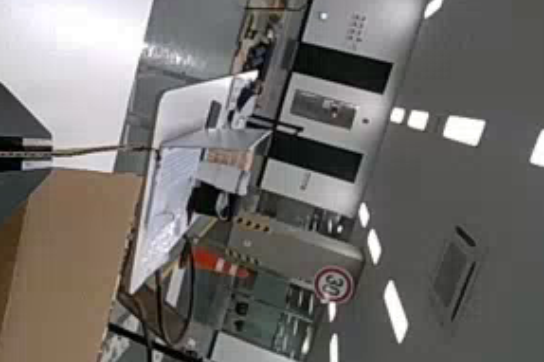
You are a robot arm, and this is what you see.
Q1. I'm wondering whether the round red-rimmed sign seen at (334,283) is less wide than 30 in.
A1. Yes.

